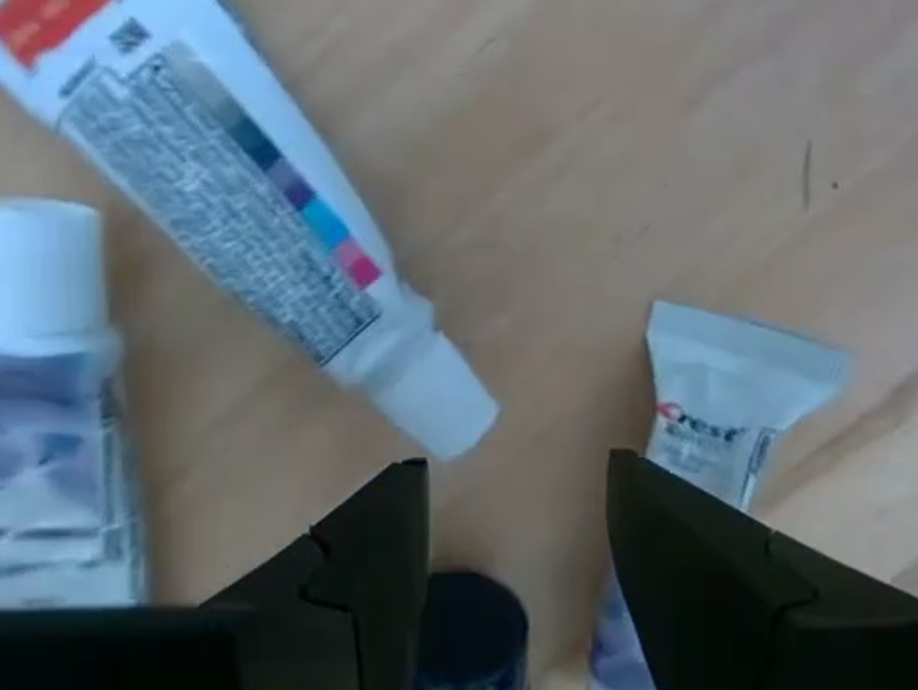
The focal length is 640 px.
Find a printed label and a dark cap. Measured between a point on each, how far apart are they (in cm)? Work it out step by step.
Printed label: pixel (223, 188), depth: about 9.7 cm
Dark cap: pixel (473, 635), depth: about 12.7 cm
Gap in the image plane: about 9.0 cm
Depth gap = 12.7 - 9.7 = 3.0 cm
Distance = sqrt(gap in the image plane^2 + depth gap^2) = sqrt(9.0^2 + 3.0^2) = 9.5 cm
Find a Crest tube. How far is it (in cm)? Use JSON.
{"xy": [716, 422], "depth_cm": 12.8}
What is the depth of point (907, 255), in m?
0.14
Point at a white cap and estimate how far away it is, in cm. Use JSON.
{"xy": [42, 273], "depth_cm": 9.3}
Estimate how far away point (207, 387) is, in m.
0.12
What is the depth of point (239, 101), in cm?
9.6
